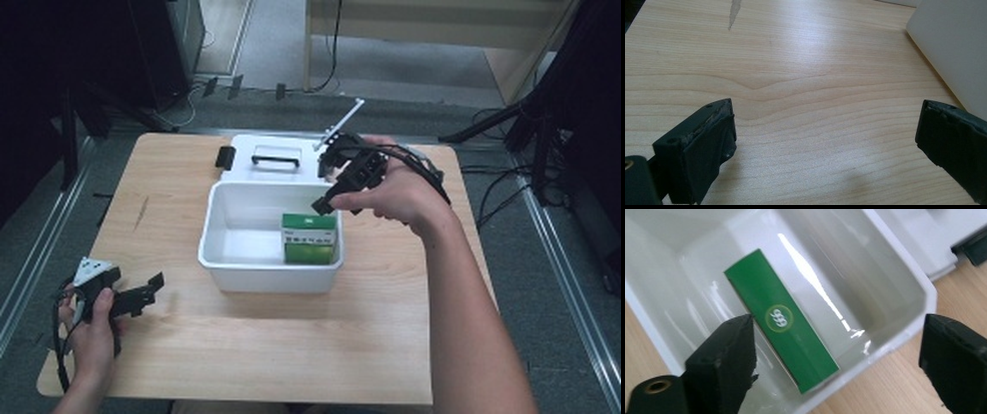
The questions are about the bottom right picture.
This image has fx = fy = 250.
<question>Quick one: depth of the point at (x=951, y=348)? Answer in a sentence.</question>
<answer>The distance from the camera to the point at (x=951, y=348) is 7.7 centimetres.</answer>
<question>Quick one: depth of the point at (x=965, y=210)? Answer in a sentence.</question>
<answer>The distance from the camera to the point at (x=965, y=210) is 28.2 centimetres.</answer>
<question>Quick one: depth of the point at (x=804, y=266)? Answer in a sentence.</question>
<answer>The distance from the camera to the point at (x=804, y=266) is 30.8 centimetres.</answer>
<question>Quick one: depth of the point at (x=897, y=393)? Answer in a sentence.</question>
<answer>The distance from the camera to the point at (x=897, y=393) is 28.1 centimetres.</answer>
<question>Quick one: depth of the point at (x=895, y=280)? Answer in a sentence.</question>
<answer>The distance from the camera to the point at (x=895, y=280) is 20.0 centimetres.</answer>
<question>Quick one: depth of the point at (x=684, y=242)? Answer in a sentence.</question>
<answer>The distance from the camera to the point at (x=684, y=242) is 30.8 centimetres.</answer>
